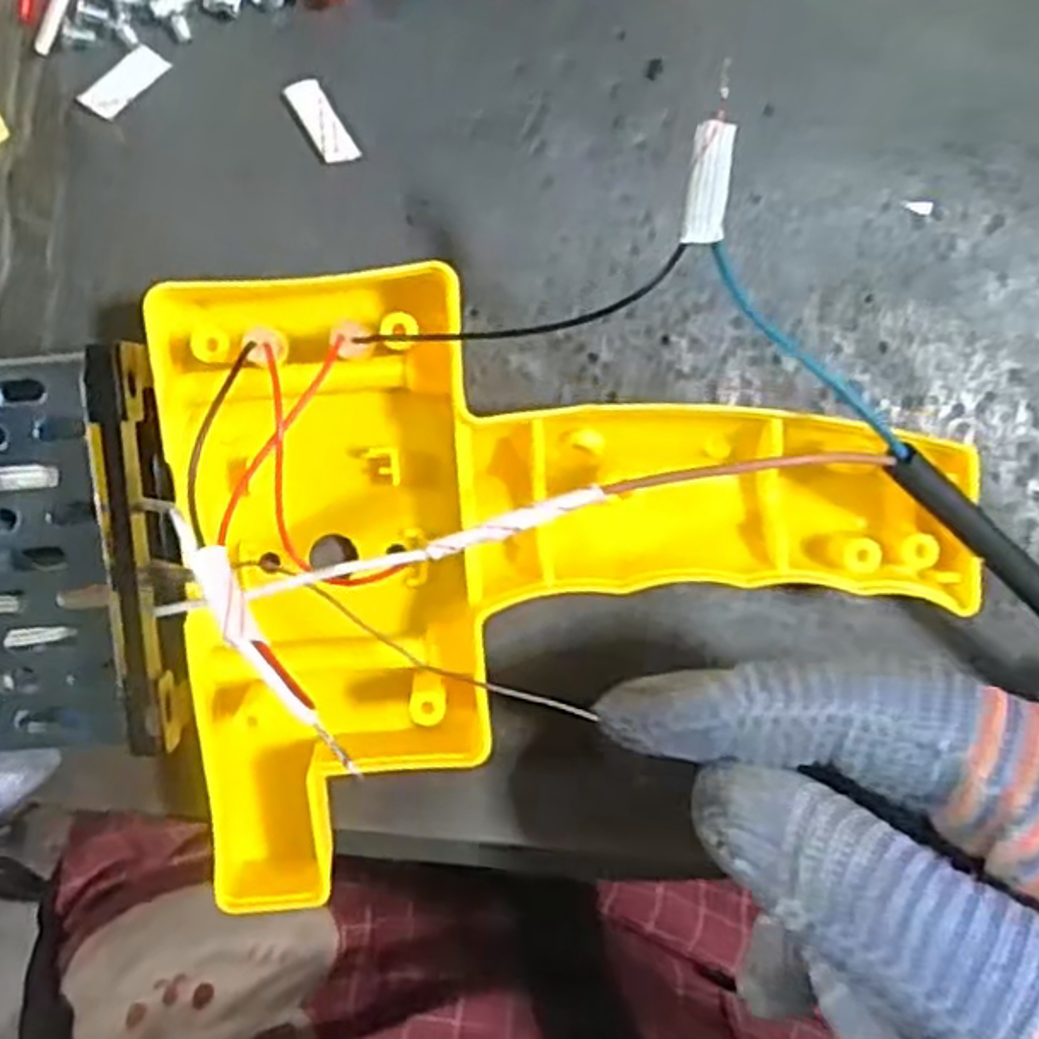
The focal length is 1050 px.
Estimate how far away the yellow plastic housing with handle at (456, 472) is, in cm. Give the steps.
Edges: (193, 613), (975, 613)
Real size: about 15.5 cm
Apparent size = 975 - 193 = 782 px
Distance = focal length * real size / apparent size = 1050 * 15.5 / 782 = 20.8 cm
